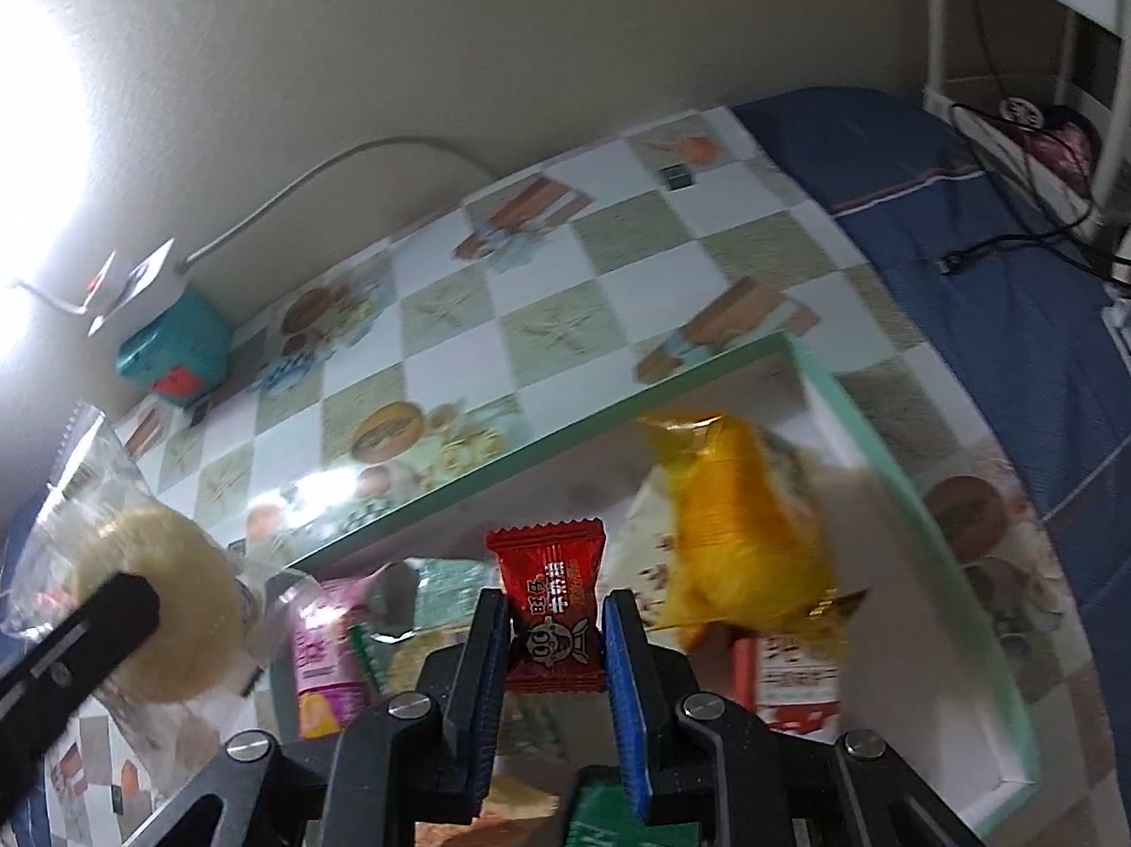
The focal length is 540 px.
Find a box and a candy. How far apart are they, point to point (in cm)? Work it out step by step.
Box: pixel (869, 444), depth ≈ 19.3 cm
Candy: pixel (548, 590), depth ≈ 12.2 cm
Difference in the image plane ≈ 13.8 cm
Depth difference = 19.3 - 12.2 = 7.1 cm
Total distance = √(difference in the image plane² + depth difference²) = √(13.8² + 7.1²) = 15.5 cm
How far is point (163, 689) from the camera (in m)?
0.114
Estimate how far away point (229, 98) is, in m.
0.267
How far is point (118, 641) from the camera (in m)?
0.096
